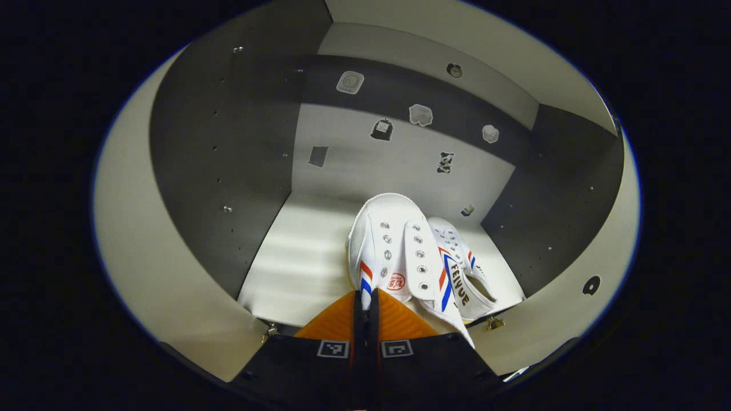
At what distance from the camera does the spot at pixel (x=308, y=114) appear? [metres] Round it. 0.26 m.
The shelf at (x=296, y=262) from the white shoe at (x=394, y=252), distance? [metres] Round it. About 0.14 m.
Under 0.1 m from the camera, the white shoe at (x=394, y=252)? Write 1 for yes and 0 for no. 0
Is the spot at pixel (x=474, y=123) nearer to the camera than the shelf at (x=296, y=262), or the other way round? Closer: the shelf at (x=296, y=262)
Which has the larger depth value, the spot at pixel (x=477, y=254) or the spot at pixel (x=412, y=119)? The spot at pixel (x=477, y=254) is the farther one.
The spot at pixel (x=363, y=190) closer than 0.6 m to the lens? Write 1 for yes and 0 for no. 1
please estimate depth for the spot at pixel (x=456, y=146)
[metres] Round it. It's about 0.30 m away.
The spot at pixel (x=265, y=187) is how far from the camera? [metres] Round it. Maybe 0.23 m.
